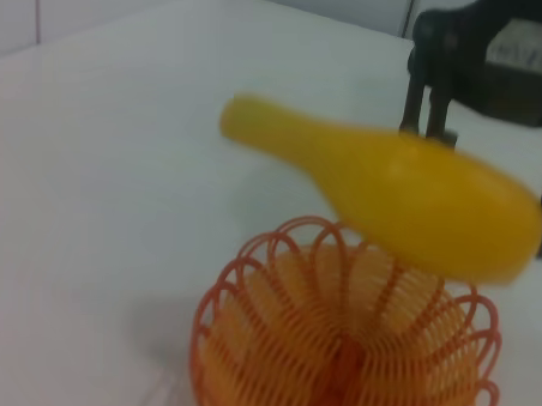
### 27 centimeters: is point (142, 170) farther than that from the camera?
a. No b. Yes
b

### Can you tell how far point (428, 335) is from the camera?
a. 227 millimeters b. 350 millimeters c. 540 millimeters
b

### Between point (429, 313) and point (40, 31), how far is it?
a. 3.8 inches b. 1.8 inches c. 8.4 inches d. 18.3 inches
d

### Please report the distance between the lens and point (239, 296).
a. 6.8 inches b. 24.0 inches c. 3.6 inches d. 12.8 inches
d

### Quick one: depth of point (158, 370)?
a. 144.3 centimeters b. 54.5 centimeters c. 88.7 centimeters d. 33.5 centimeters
d

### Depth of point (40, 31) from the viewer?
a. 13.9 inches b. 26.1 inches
b

